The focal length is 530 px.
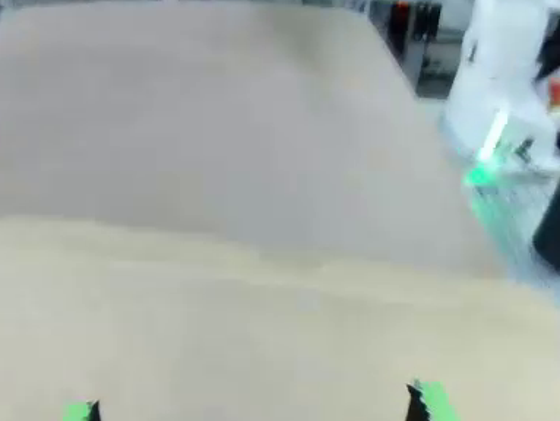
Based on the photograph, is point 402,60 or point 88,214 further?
point 402,60

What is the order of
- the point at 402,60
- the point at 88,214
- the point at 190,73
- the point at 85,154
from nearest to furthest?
1. the point at 88,214
2. the point at 85,154
3. the point at 190,73
4. the point at 402,60

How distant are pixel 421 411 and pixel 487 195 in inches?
25.92

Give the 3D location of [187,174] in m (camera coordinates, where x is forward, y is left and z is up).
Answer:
(0.443, 0.077, 0.031)

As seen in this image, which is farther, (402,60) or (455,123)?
(402,60)

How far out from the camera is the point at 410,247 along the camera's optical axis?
1.330 feet

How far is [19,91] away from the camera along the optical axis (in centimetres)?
54.7

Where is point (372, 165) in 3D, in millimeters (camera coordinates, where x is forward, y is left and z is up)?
(486, -85, 42)

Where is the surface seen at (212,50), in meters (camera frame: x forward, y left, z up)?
(0.653, 0.082, 0.205)

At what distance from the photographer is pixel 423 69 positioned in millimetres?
2214

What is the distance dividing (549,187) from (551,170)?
32 mm

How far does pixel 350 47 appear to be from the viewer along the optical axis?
2.316 feet

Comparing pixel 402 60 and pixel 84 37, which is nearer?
pixel 84 37

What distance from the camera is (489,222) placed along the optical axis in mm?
677

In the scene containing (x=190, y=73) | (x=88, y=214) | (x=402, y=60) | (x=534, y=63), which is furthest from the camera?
(x=402, y=60)

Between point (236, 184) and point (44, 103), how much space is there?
25.2 cm

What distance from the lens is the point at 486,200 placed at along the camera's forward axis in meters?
0.71

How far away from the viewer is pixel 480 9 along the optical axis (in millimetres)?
674

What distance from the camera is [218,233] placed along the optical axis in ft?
1.29

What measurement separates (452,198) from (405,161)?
6.0 centimetres

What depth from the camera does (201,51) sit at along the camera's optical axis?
0.65 meters

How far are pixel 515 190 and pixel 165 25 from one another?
55.7cm

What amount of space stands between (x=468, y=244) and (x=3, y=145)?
43.2 cm
